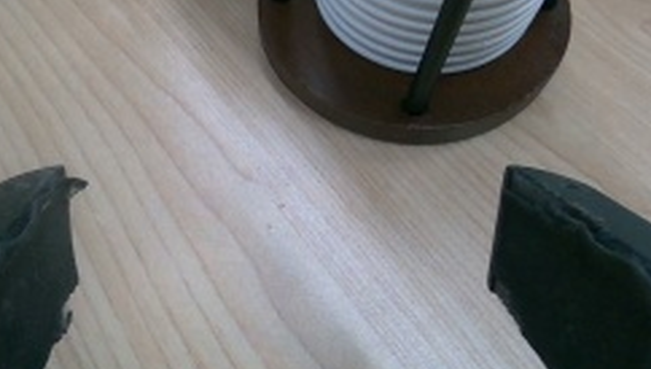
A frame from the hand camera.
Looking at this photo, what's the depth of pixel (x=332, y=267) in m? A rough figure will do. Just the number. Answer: 0.18
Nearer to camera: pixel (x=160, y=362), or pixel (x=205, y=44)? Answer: pixel (x=160, y=362)
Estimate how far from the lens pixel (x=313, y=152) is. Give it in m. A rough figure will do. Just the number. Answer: 0.20
